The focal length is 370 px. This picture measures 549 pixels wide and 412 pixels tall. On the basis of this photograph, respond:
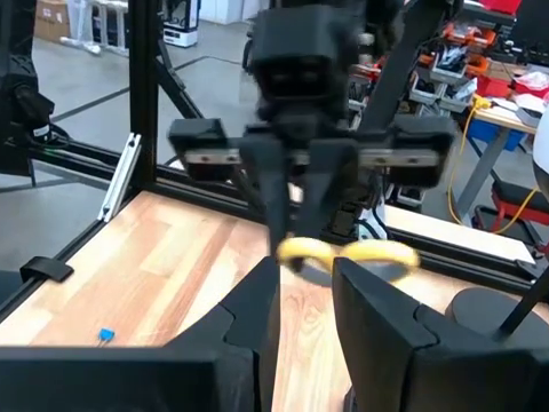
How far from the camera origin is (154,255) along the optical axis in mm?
525

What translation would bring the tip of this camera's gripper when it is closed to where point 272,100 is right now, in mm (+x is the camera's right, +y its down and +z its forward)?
(-10, -88, 132)

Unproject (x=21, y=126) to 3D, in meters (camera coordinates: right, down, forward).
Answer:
(-0.449, -0.141, 0.637)

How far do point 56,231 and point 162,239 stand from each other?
55.45 inches

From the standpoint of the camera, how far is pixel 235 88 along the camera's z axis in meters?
3.85

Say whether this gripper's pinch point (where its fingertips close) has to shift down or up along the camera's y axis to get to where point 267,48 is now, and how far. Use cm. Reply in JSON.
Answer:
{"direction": "up", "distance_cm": 10.8}

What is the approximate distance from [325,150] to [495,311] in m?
0.45

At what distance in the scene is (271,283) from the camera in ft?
0.28

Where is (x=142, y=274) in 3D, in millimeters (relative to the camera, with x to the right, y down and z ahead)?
(-179, 92, 492)

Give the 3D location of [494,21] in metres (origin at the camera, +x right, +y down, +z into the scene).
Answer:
(1.036, -0.869, 1.729)

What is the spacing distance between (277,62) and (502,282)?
57.1 centimetres

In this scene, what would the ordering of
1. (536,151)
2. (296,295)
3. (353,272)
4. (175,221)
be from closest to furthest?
(353,272) < (536,151) < (296,295) < (175,221)

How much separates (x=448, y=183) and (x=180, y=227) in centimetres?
261.0

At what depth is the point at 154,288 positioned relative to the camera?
47.3cm

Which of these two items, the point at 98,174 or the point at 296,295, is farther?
the point at 98,174

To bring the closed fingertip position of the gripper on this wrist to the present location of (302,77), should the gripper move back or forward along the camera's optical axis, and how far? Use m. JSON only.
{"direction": "forward", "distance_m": 0.108}

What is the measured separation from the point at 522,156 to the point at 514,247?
11.348 ft

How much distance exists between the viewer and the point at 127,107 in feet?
10.05

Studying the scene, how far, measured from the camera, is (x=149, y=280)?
48.2cm

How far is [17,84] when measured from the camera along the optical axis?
0.58 meters

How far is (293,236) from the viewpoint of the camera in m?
0.21

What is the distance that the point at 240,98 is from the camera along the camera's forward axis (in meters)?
3.56

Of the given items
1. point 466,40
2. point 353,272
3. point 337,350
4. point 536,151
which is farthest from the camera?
point 466,40

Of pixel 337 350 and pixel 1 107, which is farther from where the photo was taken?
pixel 1 107

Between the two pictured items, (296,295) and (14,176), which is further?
(14,176)

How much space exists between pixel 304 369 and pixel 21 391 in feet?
1.39

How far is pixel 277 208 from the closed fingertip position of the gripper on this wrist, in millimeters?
104
